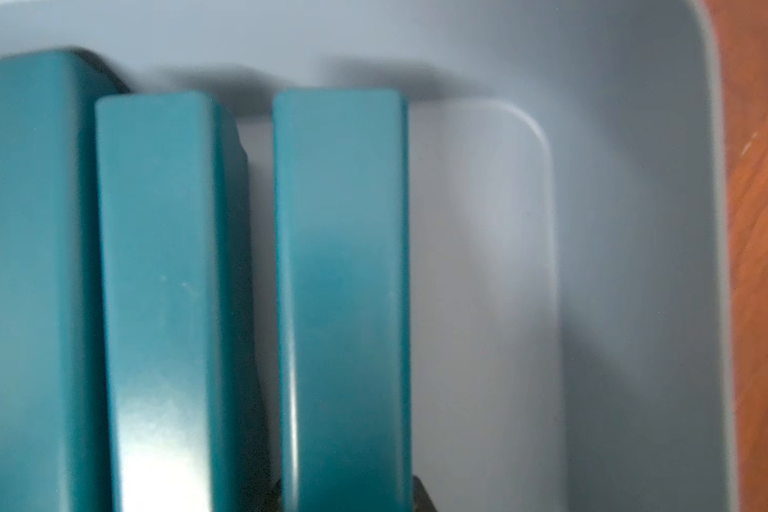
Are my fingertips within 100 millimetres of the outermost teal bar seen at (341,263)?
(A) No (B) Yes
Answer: B
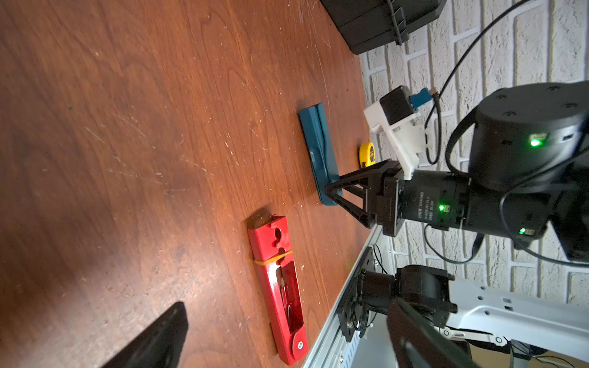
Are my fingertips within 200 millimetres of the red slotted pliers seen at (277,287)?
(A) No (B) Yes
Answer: B
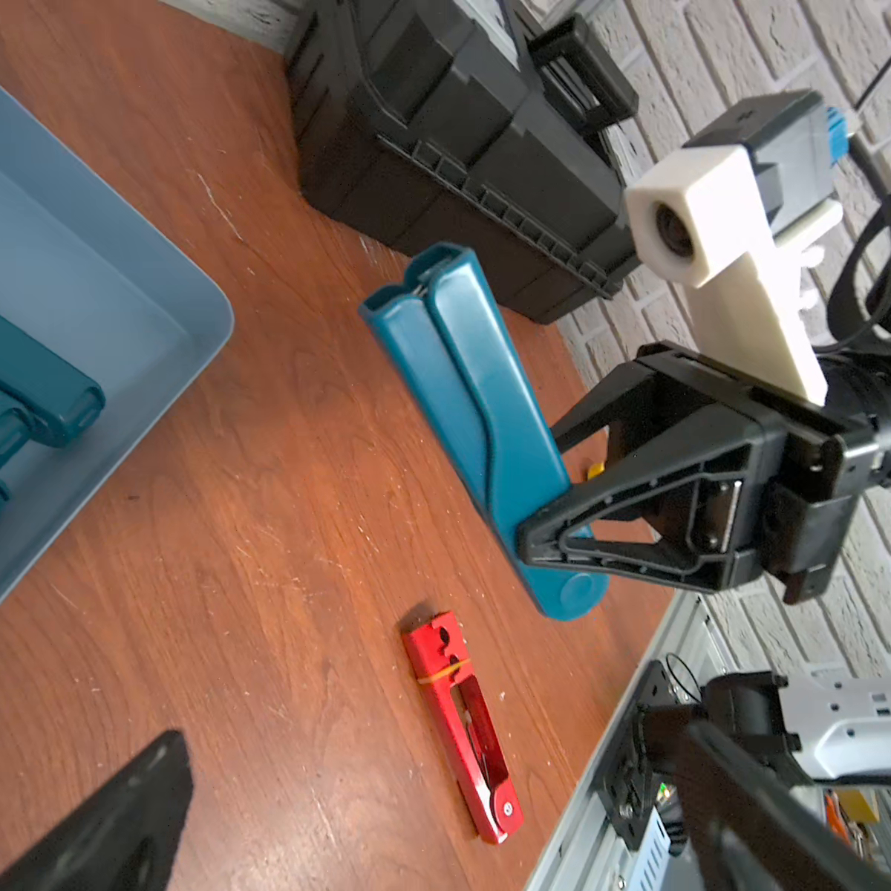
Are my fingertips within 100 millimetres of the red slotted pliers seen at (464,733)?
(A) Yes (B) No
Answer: B
